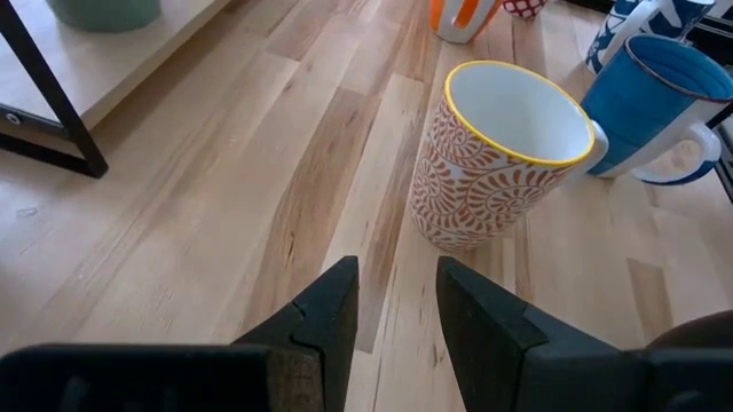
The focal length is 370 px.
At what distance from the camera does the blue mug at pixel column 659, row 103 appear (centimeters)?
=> 27.1 cm
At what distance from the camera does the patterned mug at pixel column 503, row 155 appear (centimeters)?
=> 17.9 cm
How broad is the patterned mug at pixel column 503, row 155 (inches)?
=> 4.6 in
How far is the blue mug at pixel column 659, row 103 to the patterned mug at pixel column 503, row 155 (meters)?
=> 0.183 m
